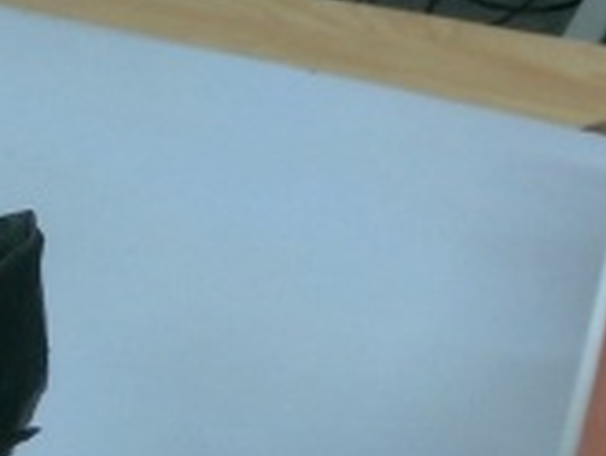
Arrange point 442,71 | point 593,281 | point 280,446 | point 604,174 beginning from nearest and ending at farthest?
point 280,446 < point 593,281 < point 604,174 < point 442,71

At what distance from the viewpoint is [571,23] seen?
1.451 m

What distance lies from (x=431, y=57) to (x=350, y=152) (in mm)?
111

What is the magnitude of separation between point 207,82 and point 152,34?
3.60 inches

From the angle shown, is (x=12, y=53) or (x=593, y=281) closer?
(x=593, y=281)

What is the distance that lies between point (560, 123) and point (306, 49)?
0.149 m

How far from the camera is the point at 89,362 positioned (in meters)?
0.295

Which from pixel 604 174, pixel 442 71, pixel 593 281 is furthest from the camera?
pixel 442 71

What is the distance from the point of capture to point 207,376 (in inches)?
11.18

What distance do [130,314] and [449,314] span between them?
12.1 cm

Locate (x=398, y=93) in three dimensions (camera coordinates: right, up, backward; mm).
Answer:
(46, 65, -385)

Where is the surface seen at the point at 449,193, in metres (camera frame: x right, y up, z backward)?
(0.061, 0.015, -0.335)

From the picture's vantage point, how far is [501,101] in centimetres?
40.5

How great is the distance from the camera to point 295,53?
45.3 cm

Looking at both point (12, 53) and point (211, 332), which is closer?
point (211, 332)

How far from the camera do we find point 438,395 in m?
0.269

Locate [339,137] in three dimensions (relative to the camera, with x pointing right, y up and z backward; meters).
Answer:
(0.017, 0.042, -0.368)

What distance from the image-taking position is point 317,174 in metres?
0.352

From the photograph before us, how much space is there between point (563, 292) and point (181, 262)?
0.148 metres

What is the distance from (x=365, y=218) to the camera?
1.083ft

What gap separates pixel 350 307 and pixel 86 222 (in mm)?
126

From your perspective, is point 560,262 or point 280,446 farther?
point 560,262

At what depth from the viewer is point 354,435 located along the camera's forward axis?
0.262 m
